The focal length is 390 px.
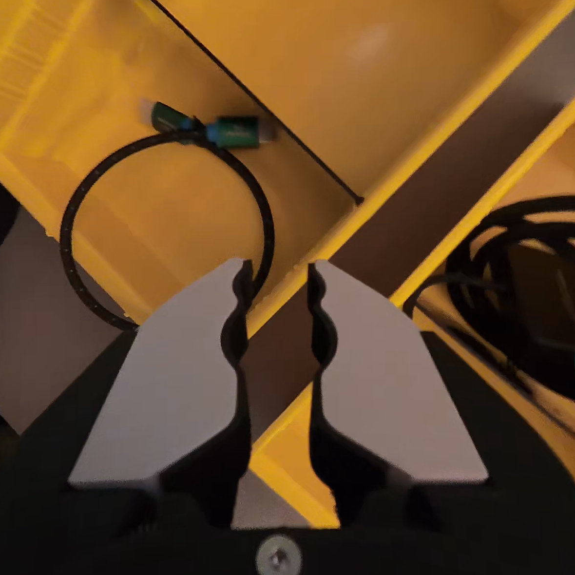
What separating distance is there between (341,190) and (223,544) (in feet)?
0.757

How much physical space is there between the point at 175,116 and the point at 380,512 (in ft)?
0.858

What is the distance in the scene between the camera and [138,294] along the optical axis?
249 mm

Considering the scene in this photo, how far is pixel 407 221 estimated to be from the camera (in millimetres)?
251

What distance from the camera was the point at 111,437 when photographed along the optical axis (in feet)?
0.231

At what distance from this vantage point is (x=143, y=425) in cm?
7.2

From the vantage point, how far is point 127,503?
0.061 metres

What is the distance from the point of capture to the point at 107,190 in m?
0.294

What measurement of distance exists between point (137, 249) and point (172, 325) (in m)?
0.207

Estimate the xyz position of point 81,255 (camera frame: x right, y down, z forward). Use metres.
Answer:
(-0.133, -0.021, 0.252)

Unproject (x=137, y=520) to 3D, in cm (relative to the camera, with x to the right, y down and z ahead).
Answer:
(-2.3, 3.6, 6.1)

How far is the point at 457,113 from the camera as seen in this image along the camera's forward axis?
147mm

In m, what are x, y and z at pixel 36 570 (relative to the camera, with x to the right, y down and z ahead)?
(-0.034, 0.038, 0.053)

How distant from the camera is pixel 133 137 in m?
0.282

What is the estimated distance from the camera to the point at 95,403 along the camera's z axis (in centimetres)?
7.7
